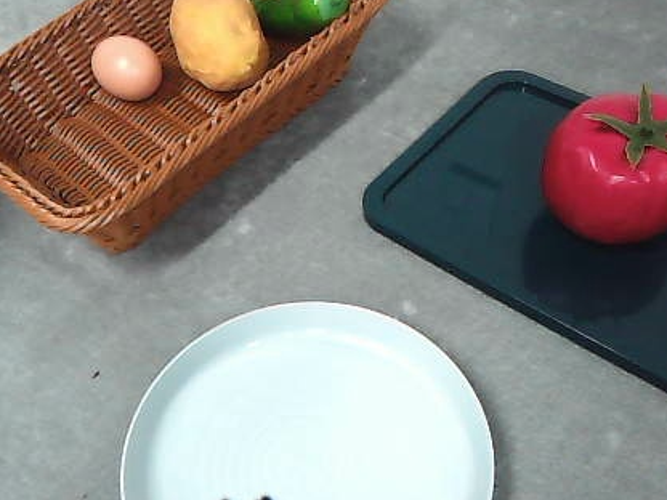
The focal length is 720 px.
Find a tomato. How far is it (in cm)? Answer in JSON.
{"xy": [626, 165], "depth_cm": 36.2}
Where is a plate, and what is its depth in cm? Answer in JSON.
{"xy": [308, 455], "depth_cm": 37.6}
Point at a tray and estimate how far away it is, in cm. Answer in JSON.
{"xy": [518, 225], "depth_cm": 42.9}
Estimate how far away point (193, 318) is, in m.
0.442
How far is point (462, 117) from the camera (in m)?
0.481
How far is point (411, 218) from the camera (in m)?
0.447
